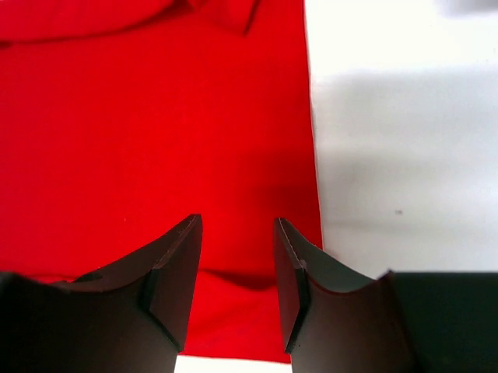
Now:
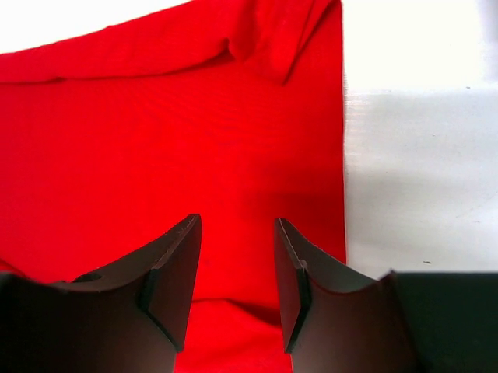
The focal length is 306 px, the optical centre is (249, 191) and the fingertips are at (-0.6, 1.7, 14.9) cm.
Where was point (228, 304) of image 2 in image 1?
[212, 275]
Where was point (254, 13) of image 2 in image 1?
out of view
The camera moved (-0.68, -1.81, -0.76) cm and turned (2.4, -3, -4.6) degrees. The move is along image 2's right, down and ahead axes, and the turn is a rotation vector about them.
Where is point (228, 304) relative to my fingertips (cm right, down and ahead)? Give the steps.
Same point in image 1: (212, 275)
Lens distortion: small
Without the rotation = (212, 275) rotated by (-2.4, 3, 4.6) degrees = (221, 286)
Parallax in y = 286 - 304 = -18 px
Pixels from centre = 286 - 191 = 95 px
Depth = (focal length * move down - pixels from centre * move ahead) / parallax = (306 * (-1.81) - 95 * (-0.76)) / (-18) = (-553.86 - (-72.2)) / (-18) = -481.66 / (-18) = 26.8 cm
Right of the camera = (x - centre x) * depth / focal length = (228 - 249) * 26.8 / 306 = -1.8 cm
Down from the camera = (y - centre y) * depth / focal length = (304 - 191) * 26.8 / 306 = 9.9 cm
From the fingertips = (right, down, depth) - fingertips = (-1.8, 9.9, 26.8) - (-0.6, 1.7, 14.9) = (-1.2, 8.2, 11.9) cm
Between the fingers? no
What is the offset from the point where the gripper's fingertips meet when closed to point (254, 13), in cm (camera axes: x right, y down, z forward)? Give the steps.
Same point in image 1: out of view, so can't triangulate
Depth ≈ 16.5 cm
Right of the camera = (x - centre x) * depth / focal length = (254 - 249) * 16.5 / 306 = 0.3 cm
Down from the camera = (y - centre y) * depth / focal length = (13 - 191) * 16.5 / 306 = -9.6 cm
From the fingertips = (right, down, depth) - fingertips = (0.3, -9.6, 16.5) - (-0.6, 1.7, 14.9) = (0.9, -11.3, 1.6) cm
Between the fingers? no
